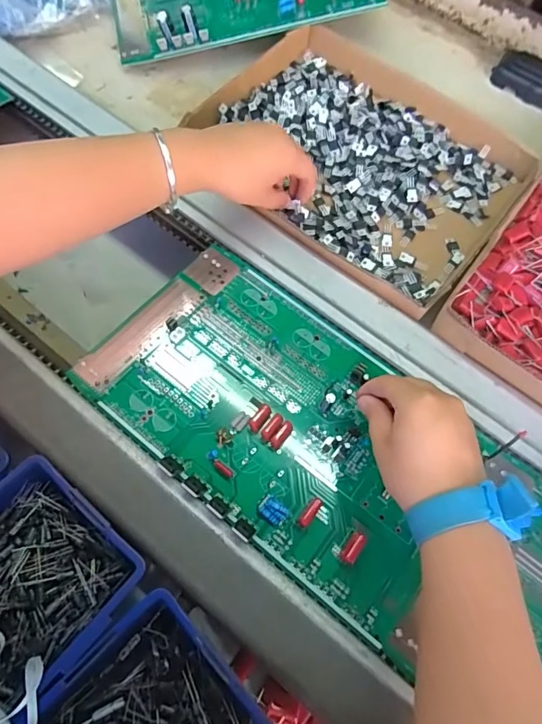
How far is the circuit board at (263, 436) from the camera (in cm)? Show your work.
Edge pixels: (70, 375), (414, 670)
Actual size: about 36.5 cm
Size in the image = sqrt((414 - 70)^2 + (670 - 375)^2) = 453 px
Focal length: about 450 px
Distance = focal length * actual size / size in the image = 450 * 36.5 / 453 = 36.3 cm
